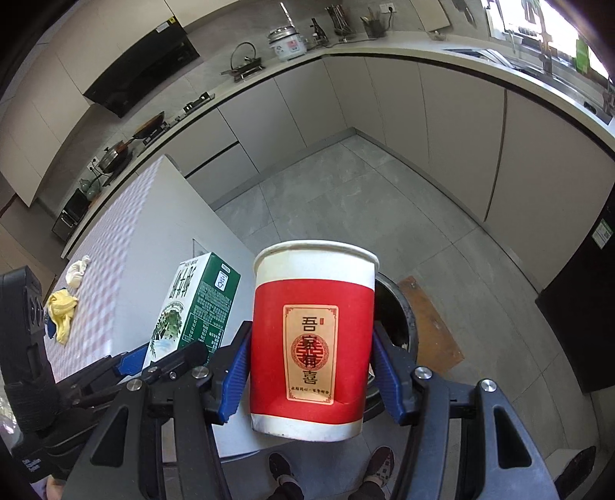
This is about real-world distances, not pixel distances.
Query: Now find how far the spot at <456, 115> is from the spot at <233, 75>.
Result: 164.9 cm or so.
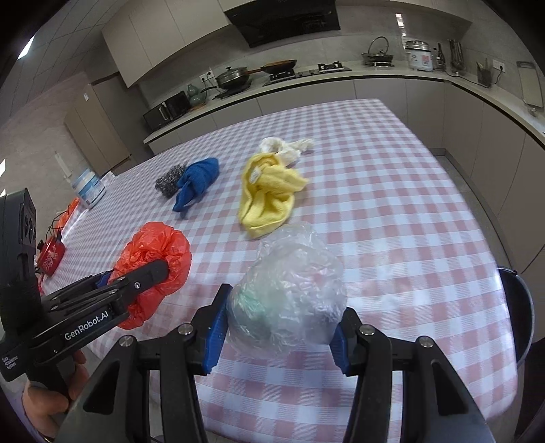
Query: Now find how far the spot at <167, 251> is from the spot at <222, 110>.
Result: 177.3 cm or so.
